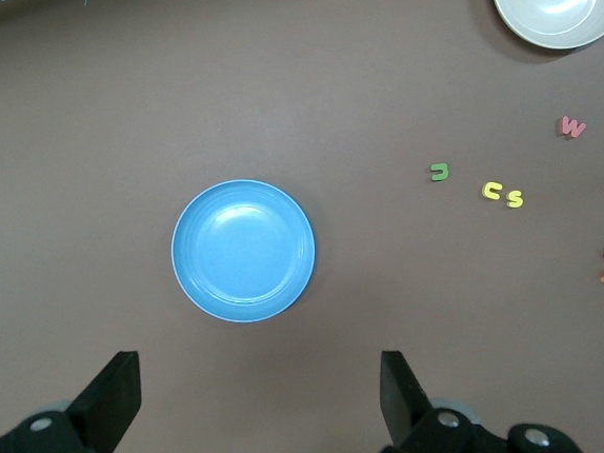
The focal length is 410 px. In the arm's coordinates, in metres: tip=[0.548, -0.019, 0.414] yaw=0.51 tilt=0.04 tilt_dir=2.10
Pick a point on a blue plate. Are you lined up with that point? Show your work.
Blue plate: at (243, 239)
Spot straight below the gripper: (281, 234)
Gap right in the image ≈ -0.053 m
Gap up in the image ≈ -0.007 m
Image right, in the arm's axes = (cos(yaw), sin(yaw)) = (cos(0.51), sin(0.51)) = (0.873, 0.488)
Image up, in the arm's axes = (-sin(yaw), cos(yaw)) = (-0.488, 0.873)
Move = gap right · image right + gap up · image up = -0.053 · (0.873, 0.488) + (-0.007) · (-0.488, 0.873) = (-0.043, -0.032) m
New position = tip + move = (0.548, -0.019) + (-0.043, -0.032) = (0.505, -0.051) m
Length of the move = √((-0.043)² + (-0.032)²) = 0.054 m
Lined up (within 0.02 m)? 0.054 ≥ 0.02, so no
